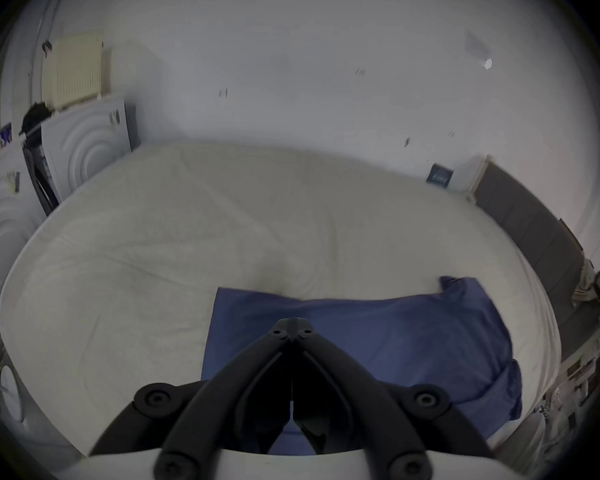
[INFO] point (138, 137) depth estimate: 833 mm.
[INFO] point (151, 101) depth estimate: 697 mm.
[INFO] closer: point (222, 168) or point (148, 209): Point (148, 209).
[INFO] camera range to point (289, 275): 330 mm.
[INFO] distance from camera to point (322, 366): 68 mm.
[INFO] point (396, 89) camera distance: 681 mm.
